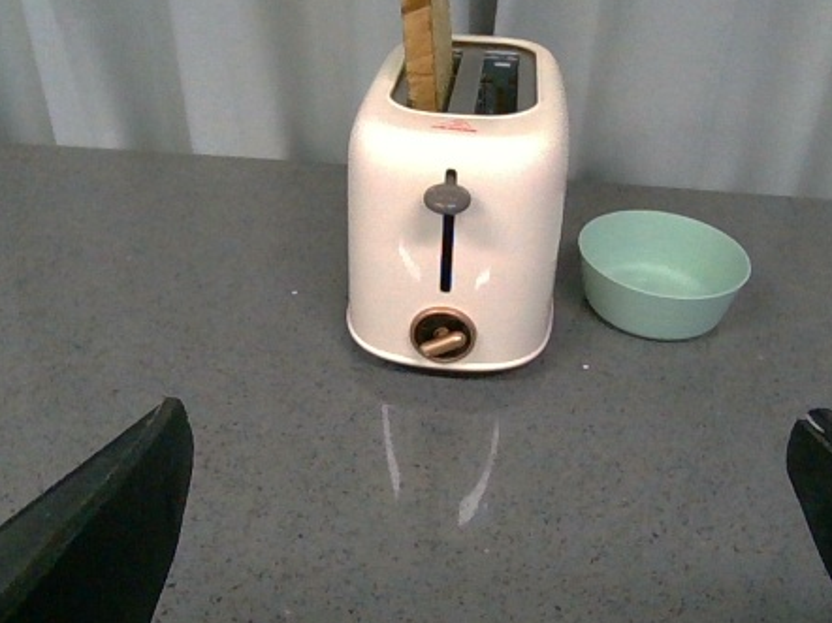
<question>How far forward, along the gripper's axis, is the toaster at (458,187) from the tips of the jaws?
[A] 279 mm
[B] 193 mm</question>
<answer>[A] 279 mm</answer>
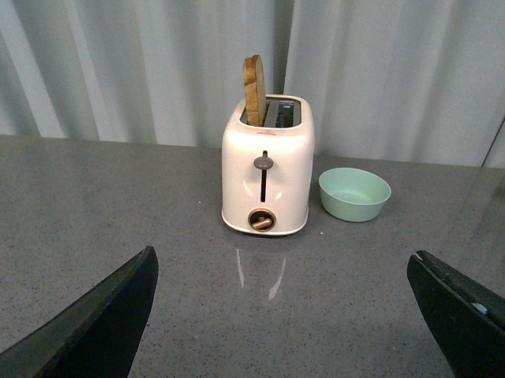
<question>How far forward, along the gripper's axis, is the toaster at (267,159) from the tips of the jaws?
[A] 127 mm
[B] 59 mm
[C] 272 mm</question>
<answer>[C] 272 mm</answer>
